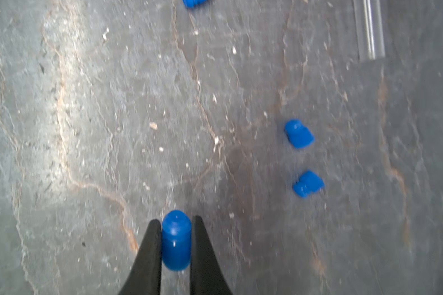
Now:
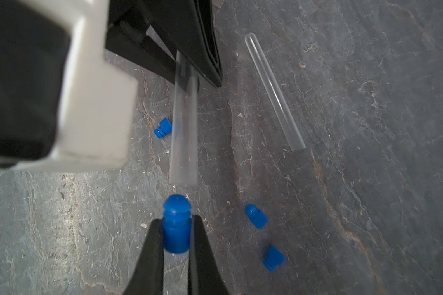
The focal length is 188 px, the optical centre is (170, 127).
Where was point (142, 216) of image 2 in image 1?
[152, 113]
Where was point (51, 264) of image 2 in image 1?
[28, 155]
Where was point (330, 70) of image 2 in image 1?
out of view
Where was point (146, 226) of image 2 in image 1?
[156, 126]
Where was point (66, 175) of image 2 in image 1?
[47, 39]
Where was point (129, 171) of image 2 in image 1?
[139, 50]
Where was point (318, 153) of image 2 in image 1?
[390, 71]
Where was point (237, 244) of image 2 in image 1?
[266, 164]
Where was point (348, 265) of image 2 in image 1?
[382, 204]
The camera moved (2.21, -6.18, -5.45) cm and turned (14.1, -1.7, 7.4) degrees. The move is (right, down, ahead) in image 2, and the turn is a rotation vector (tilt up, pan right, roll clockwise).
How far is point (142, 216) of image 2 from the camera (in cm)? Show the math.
Match in image 1: (152, 113)
Lens distortion: small, but non-square pixels can throw off triangulation
Estimated depth ≈ 20.5 cm
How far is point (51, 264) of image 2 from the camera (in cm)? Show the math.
Match in image 1: (28, 155)
Lens distortion: small, but non-square pixels can throw off triangulation
Estimated depth ≈ 19.0 cm
